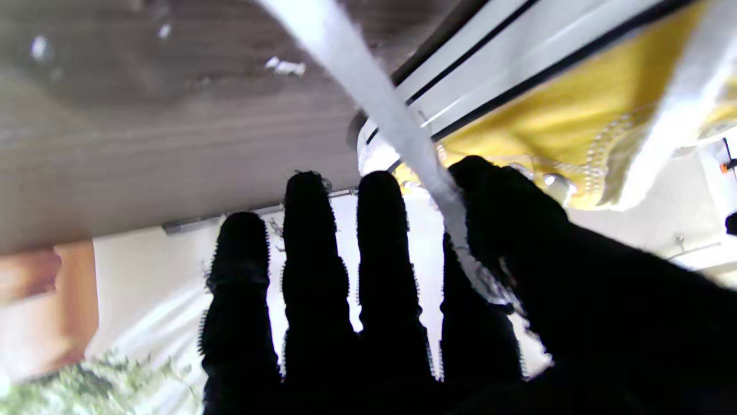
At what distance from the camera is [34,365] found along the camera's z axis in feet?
0.957

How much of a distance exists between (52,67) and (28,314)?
360 mm

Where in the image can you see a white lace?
(368, 97)

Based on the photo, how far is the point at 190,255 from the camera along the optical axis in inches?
14.59

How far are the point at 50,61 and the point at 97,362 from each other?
35.3cm

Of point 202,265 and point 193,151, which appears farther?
point 202,265

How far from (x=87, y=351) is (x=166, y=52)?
14.30 inches

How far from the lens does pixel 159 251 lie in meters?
0.359

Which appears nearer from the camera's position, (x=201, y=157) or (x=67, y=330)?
(x=201, y=157)

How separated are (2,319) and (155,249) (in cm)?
13.8

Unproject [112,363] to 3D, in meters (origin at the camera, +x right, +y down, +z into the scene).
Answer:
(-0.255, 0.152, 0.312)

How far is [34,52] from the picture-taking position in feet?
0.239

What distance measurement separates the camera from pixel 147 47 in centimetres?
8.2

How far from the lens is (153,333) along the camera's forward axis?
13.18 inches

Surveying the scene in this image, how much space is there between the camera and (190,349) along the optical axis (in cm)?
34.1

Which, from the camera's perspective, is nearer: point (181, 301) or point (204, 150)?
point (204, 150)

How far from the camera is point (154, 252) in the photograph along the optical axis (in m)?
0.357

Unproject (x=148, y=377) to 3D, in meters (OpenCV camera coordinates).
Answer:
(-0.223, 0.169, 0.319)
